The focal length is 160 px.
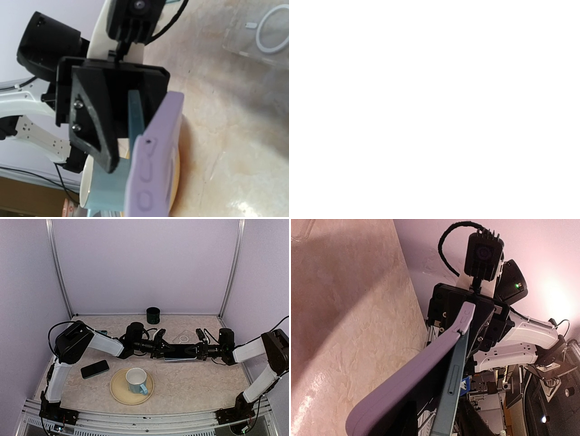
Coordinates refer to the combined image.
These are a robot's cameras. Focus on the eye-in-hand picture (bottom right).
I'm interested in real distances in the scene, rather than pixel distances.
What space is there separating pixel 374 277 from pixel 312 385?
0.206 m

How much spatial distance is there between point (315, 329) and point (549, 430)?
4792 millimetres

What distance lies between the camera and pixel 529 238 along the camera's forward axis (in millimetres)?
415

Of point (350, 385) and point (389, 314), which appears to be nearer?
point (350, 385)

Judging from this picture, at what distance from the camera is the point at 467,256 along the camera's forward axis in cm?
14.9

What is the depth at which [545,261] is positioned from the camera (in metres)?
0.453

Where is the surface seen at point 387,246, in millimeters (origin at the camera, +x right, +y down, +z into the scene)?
(-110, -186, 321)

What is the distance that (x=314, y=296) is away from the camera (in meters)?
0.130

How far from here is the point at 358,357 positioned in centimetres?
19.5

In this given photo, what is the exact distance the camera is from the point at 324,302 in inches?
5.72

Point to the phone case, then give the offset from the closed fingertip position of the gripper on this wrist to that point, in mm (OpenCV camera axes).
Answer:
(409,385), offset (-14, -23, -21)

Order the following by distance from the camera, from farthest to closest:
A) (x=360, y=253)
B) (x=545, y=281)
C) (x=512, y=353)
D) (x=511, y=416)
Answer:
(x=511, y=416)
(x=545, y=281)
(x=512, y=353)
(x=360, y=253)

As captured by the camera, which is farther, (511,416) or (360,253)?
(511,416)

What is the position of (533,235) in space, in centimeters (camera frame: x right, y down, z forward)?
(32.9, -31.0, 40.7)

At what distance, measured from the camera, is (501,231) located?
0.421 m

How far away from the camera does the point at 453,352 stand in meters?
0.092

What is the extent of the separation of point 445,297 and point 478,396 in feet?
11.812

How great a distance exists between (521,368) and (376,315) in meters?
0.701
